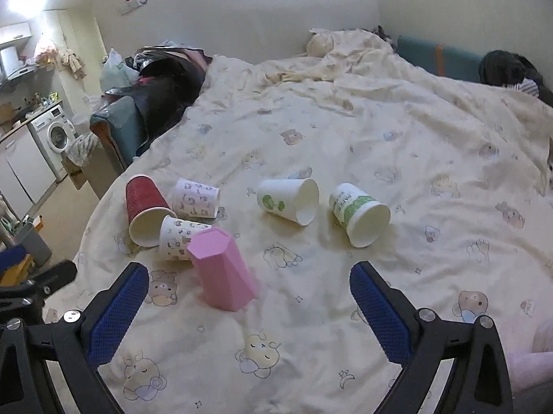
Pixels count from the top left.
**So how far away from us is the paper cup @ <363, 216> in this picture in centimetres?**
29.1

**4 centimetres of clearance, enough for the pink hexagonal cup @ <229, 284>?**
No.

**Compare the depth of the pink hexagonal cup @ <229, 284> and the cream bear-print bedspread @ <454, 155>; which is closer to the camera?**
pink hexagonal cup

